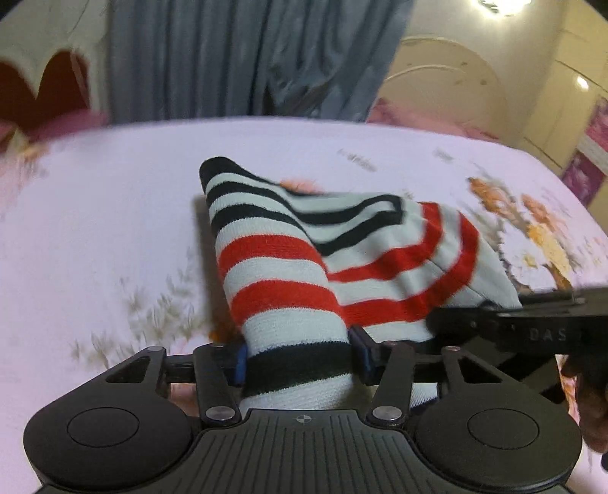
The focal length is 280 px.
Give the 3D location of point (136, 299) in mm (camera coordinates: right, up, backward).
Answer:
(-117, -26, -173)

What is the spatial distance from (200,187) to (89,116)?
1.273 meters

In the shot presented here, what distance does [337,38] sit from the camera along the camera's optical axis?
97.8 centimetres

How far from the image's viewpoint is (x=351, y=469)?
0.146 ft

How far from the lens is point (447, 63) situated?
1.298 metres

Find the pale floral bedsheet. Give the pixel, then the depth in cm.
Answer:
(114, 228), 21.0 cm

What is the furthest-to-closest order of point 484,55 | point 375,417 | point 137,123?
point 484,55 → point 137,123 → point 375,417

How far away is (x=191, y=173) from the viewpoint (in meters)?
0.278

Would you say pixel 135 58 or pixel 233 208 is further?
pixel 135 58

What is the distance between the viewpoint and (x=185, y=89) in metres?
1.069

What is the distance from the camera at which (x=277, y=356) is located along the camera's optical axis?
0.115 metres

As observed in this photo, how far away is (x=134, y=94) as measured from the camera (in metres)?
0.979

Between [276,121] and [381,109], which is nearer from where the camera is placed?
[276,121]

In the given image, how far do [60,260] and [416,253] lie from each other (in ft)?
0.957

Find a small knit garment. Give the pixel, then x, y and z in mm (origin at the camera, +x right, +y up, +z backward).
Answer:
(288, 266), at (-8, -2, -154)

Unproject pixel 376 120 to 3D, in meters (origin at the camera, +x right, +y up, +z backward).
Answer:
(0.385, 0.768, -1.365)

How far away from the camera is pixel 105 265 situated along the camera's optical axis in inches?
7.31

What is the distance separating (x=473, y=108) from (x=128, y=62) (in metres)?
2.172

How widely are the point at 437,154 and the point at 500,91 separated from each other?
6.590 feet
